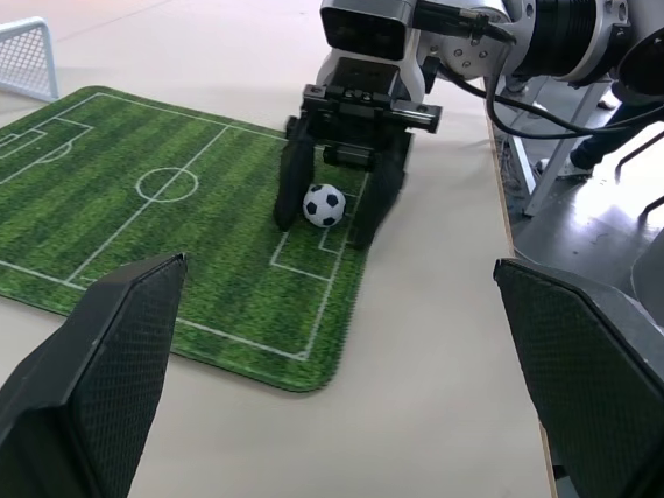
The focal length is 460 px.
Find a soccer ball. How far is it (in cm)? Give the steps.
Location: (325, 207)
Opposite edges: (303, 202), (344, 209)
Span in pixels = √((344 − 303)² + (209 − 202)²) = 42 px
Real span ≈ 2.2 cm
Depth = focal length × real span / span in pixels = 460 × 2.2 / 42 = 24.1 cm
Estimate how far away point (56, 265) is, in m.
0.204
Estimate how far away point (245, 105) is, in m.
0.368
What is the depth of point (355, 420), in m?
0.164
